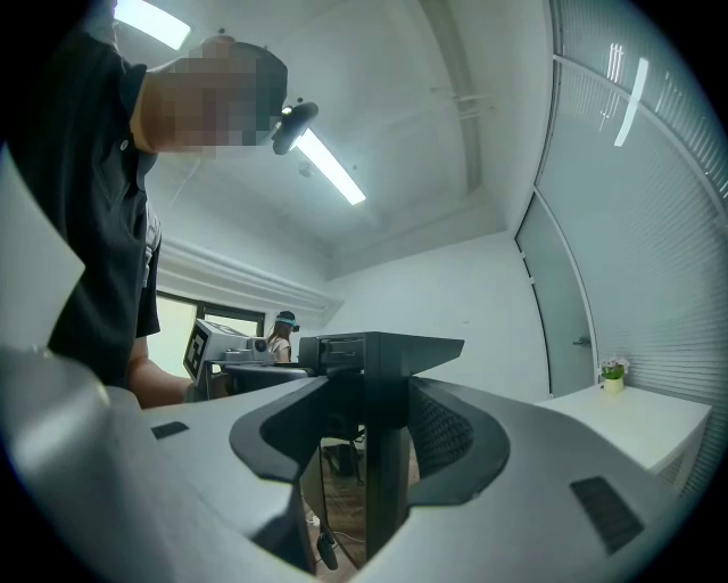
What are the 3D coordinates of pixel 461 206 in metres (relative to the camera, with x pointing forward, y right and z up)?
(2.277, 1.450, 1.273)

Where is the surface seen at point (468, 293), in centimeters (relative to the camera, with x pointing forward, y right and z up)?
(194.8, 126.3, -3.8)

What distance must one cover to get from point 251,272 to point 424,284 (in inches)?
81.95

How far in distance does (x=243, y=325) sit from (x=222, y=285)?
63.6cm

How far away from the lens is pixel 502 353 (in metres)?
1.584

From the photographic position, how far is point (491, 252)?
1884mm

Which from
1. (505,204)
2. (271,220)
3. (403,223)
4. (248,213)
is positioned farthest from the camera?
(403,223)

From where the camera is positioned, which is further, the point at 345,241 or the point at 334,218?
the point at 345,241

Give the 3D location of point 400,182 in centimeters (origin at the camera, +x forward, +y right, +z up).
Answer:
(222.9, 50.5, 155.5)

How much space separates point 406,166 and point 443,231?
1047 millimetres

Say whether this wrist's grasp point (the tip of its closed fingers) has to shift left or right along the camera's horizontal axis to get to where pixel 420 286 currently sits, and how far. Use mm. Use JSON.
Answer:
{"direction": "right", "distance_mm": 750}

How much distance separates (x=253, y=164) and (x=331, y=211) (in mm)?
1315

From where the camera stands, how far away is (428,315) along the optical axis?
2.142 metres

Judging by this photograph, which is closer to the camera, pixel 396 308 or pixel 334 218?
pixel 396 308

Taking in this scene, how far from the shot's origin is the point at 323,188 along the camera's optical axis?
7.069ft

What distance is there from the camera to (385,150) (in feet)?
5.733

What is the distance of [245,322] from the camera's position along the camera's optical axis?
207.4 centimetres

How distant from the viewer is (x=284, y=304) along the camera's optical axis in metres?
2.433

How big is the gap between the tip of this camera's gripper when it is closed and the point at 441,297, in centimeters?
223.2

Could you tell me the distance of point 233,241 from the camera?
6.046 ft

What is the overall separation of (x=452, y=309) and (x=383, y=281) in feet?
3.488

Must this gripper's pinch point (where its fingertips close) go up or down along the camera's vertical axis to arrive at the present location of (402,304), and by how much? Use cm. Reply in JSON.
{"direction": "down", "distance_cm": 14.8}

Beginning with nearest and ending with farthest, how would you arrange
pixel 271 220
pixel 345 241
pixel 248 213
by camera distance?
pixel 248 213, pixel 271 220, pixel 345 241

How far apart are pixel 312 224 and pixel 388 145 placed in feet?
5.733

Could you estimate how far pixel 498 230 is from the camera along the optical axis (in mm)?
1911

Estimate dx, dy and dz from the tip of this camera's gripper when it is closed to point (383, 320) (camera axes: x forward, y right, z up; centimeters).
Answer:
(233.6, 26.4, -38.5)

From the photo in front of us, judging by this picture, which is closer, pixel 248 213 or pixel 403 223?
pixel 248 213
